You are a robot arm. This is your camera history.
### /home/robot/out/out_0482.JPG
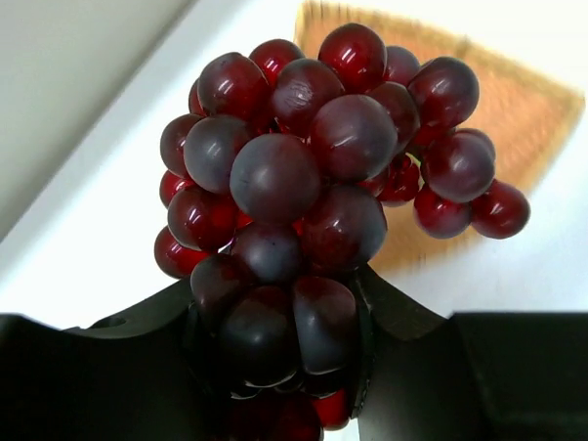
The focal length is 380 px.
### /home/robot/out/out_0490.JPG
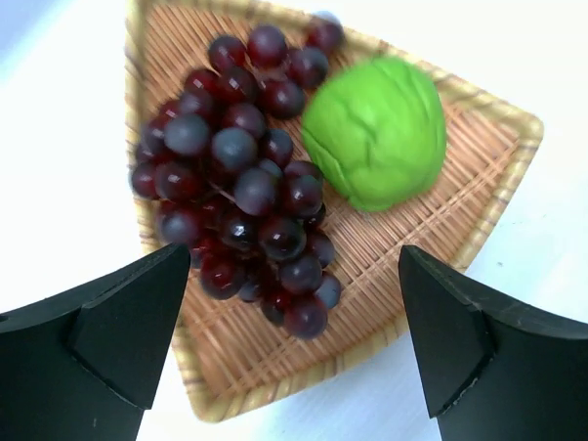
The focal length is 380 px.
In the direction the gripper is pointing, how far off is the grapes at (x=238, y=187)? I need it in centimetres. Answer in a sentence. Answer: Measured along the approach axis, the fingertips are short of the grapes at (x=238, y=187) by 2.7 centimeters.
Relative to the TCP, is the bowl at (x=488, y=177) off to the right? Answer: Yes
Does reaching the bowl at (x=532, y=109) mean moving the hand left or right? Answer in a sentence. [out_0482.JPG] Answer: To line up with the bowl at (x=532, y=109), the gripper must shift right.
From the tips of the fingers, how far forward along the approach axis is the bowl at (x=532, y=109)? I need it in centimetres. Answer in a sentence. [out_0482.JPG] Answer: The forward distance from the fingertips along the gripper's pointing direction to the bowl at (x=532, y=109) is 16.2 centimeters.
